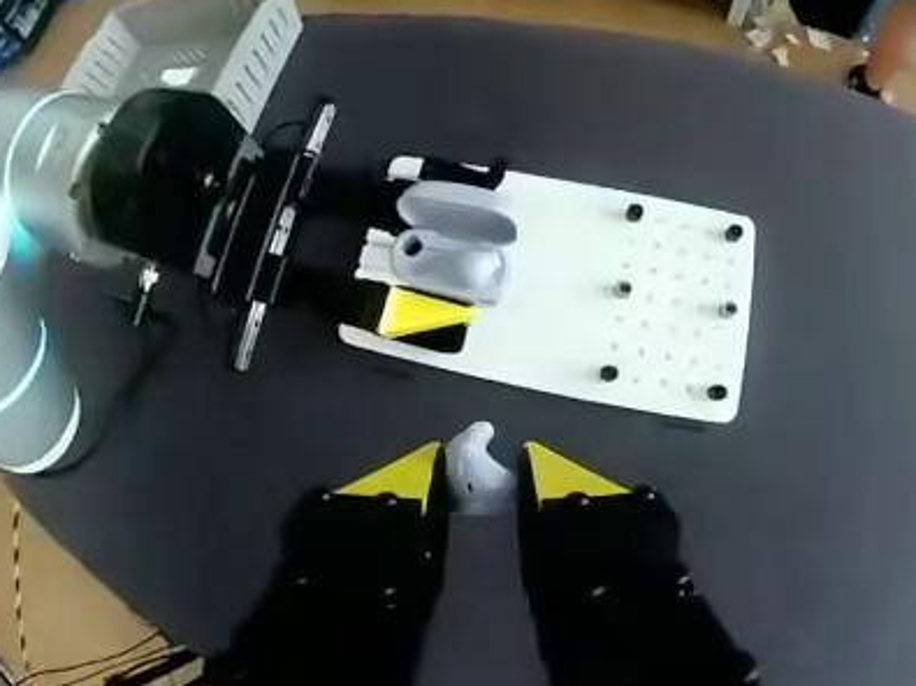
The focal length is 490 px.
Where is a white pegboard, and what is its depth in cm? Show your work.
Location: (560, 325)
Endpoints: (535, 388), (574, 183)
Size in the image = sqrt((574 - 535)^2 + (388 - 183)^2) = 209 px
Actual size: about 15.7 cm
Distance = focal length * actual size / size in the image = 490 * 15.7 / 209 = 36.8 cm
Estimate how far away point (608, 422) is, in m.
0.324
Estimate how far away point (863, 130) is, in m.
0.367
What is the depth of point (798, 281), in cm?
33.6
